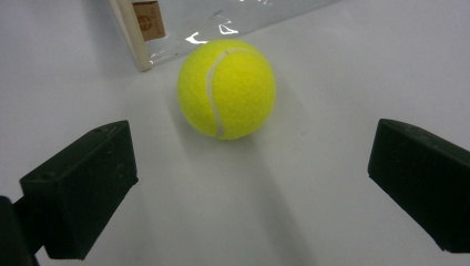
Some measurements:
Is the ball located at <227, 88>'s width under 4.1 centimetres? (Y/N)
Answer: N
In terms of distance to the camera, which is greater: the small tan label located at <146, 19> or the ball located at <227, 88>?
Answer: the small tan label
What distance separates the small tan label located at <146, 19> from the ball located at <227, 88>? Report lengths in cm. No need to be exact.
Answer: 9 centimetres
